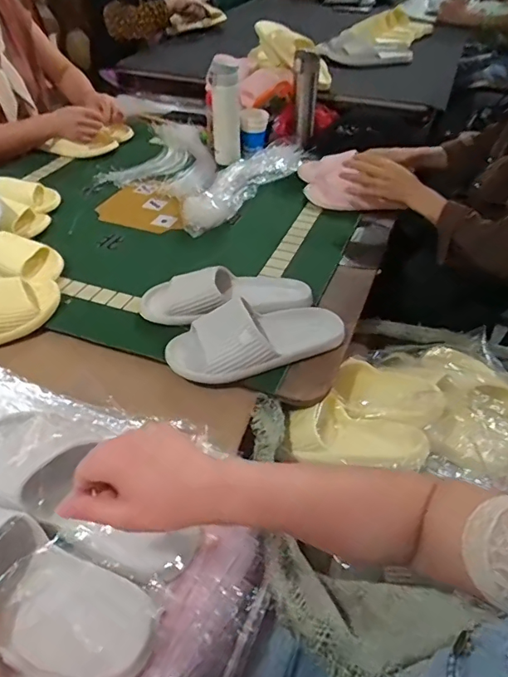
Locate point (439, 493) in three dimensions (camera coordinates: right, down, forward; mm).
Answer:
(158, 133, 421)

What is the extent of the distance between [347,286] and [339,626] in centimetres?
52.0

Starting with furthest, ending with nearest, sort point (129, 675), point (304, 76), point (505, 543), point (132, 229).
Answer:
point (304, 76) → point (132, 229) → point (129, 675) → point (505, 543)

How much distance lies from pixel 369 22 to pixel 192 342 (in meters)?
1.524

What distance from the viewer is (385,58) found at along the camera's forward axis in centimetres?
144.4

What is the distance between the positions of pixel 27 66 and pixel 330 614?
5.044 feet

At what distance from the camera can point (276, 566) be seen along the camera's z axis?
21.47 inches

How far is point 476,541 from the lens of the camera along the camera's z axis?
1.206ft

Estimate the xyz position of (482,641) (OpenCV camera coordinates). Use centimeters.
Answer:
(13.6, 18.0, 29.3)

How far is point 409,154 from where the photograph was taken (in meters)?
1.056

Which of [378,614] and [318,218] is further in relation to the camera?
[318,218]

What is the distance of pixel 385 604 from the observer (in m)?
0.522

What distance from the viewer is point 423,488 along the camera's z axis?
16.79 inches

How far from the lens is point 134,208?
1084 mm

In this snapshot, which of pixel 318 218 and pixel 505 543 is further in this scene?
pixel 318 218

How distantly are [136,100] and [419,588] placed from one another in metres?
1.588

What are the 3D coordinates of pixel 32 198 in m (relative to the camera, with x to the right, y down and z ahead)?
(-0.460, -0.292, 1.029)

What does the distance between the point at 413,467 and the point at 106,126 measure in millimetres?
1201

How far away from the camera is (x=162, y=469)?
0.380 metres

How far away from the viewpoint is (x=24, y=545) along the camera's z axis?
0.453 metres

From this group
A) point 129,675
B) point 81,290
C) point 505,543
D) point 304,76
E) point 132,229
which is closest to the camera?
point 505,543

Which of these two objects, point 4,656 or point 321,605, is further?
point 321,605

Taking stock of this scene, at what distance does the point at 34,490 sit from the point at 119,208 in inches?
28.65
